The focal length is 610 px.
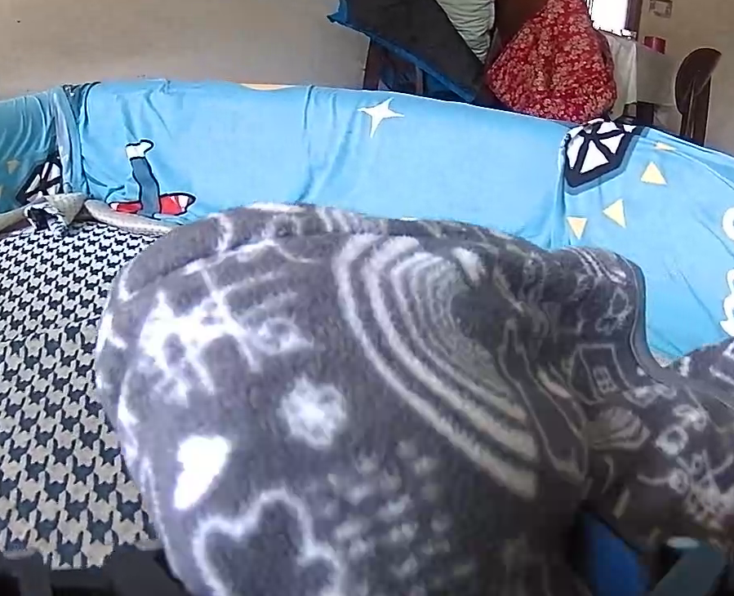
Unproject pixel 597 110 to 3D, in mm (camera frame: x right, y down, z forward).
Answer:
(665, -570, 1653)

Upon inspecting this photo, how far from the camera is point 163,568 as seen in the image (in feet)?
0.285

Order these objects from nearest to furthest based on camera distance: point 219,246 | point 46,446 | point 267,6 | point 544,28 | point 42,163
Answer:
point 219,246 → point 46,446 → point 42,163 → point 544,28 → point 267,6

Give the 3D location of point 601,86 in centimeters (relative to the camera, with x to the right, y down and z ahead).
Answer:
(68.7, -65.6, 166.2)

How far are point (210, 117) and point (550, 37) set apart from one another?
55.51 inches

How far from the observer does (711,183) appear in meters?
0.423

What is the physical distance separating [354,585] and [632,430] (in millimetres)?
114

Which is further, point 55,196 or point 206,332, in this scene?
point 55,196

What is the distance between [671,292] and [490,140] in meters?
0.200

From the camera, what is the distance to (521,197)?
1.621ft

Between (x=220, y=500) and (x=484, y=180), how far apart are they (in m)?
0.461

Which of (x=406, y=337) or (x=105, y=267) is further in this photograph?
(x=105, y=267)

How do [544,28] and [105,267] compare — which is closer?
[105,267]

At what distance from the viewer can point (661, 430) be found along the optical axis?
0.532 feet

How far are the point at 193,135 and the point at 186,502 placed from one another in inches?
25.86

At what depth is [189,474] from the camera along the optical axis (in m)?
0.091

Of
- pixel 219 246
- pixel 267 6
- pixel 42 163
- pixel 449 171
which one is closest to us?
pixel 219 246

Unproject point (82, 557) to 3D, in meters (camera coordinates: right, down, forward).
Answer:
(-0.150, 0.127, 0.267)

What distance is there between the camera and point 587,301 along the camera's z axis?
0.601ft

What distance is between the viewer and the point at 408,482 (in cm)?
9.1

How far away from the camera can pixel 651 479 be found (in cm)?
15.3

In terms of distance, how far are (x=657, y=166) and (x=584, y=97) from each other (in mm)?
1396

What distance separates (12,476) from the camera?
0.314 m
